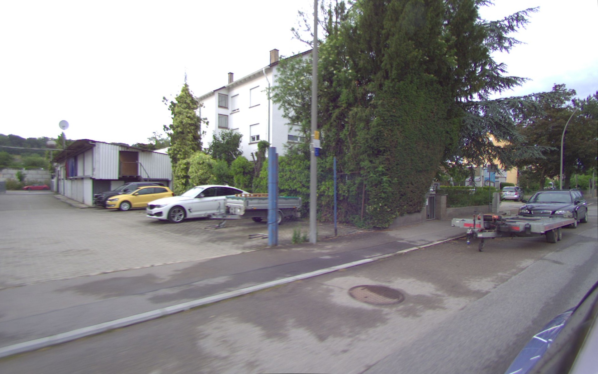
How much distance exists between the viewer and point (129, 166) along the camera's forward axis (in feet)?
79.1

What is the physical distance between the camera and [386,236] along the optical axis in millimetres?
8865

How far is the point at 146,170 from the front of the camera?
81.4ft

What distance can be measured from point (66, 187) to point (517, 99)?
142 feet

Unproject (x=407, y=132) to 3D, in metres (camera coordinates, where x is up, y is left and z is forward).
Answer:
(1.60, -3.66, 10.08)

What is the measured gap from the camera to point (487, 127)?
12.9 metres

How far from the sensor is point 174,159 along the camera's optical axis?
23.1 meters

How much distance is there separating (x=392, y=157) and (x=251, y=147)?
1614 centimetres

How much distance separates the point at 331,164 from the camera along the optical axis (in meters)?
12.4

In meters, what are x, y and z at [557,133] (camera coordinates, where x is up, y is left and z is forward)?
(4.86, -26.40, 31.05)

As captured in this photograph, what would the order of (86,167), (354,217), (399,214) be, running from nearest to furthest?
(399,214), (354,217), (86,167)

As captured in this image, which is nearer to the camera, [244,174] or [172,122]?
[244,174]

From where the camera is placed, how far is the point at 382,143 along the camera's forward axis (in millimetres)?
9861

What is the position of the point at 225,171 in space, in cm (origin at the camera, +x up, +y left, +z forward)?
(68, 421, 1875)

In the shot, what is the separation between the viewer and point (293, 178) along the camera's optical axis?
13429 millimetres

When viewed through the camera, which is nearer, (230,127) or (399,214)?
(399,214)

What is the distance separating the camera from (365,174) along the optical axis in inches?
423

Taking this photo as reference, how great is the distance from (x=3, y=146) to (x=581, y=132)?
50998 mm

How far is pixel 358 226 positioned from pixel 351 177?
201 cm

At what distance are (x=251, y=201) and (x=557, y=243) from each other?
8.94m

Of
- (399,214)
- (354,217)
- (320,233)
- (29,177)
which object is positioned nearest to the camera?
(320,233)

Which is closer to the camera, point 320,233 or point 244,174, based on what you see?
point 320,233

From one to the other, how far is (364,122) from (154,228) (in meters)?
7.88
